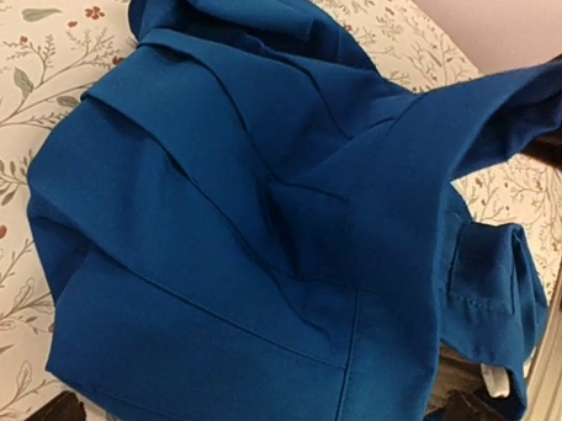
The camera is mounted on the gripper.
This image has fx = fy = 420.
the spot at [89, 232]–the spot at [166, 329] distance (metres): 0.054
depth of the spot at [127, 401] (metres): 0.142
closest to lens, the spot at [89, 232] or the spot at [21, 5]: spot at [89, 232]
